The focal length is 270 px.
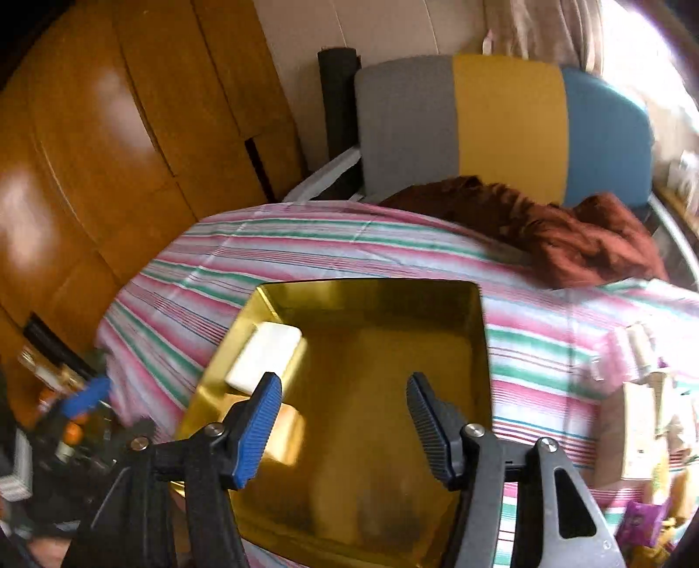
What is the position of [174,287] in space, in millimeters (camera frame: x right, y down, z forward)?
(-382, -40, 521)

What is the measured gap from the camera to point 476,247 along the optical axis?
36.9cm

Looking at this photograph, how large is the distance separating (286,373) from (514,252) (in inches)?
14.32

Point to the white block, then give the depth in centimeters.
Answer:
[266,356], 30.0 centimeters

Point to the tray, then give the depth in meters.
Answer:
(371,344), 0.303 meters

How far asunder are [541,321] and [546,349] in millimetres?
39

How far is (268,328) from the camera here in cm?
33.0

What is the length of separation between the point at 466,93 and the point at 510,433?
0.92 metres

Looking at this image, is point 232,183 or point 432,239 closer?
point 432,239

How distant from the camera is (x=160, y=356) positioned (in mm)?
378

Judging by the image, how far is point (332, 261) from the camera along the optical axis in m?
0.43

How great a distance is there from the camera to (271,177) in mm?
1181

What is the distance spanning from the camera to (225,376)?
0.29 meters

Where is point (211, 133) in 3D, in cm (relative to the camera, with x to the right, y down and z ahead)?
(-53.4, -69.5, 83.3)

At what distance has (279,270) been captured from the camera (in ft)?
1.48

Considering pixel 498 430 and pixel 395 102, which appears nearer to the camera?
pixel 498 430

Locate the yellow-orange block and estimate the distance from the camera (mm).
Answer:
[290,430], 248 mm

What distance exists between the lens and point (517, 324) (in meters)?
0.27

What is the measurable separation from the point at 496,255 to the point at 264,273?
38.5 cm

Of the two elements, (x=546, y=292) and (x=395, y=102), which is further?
(x=395, y=102)
